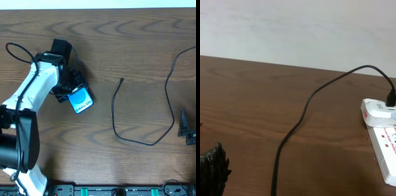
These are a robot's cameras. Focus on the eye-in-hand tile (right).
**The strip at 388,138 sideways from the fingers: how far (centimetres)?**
right by 14.2 centimetres

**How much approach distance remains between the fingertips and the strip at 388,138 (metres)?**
0.191 metres

